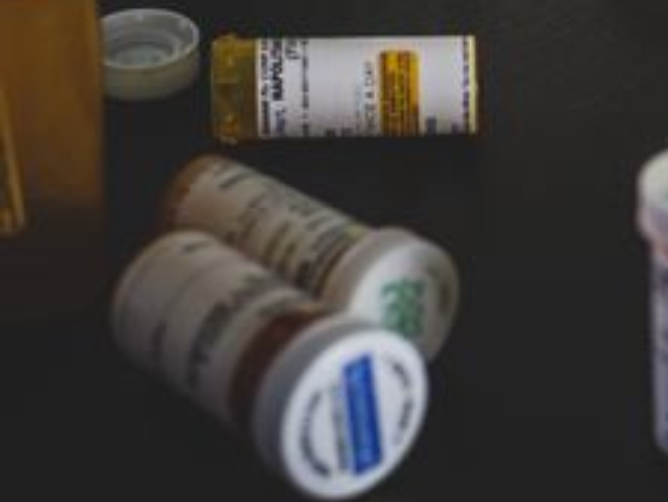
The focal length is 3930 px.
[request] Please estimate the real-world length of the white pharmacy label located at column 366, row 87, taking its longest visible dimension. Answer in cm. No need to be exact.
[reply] Somewhere around 5 cm.
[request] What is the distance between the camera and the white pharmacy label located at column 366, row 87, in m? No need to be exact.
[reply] Approximately 0.93 m.
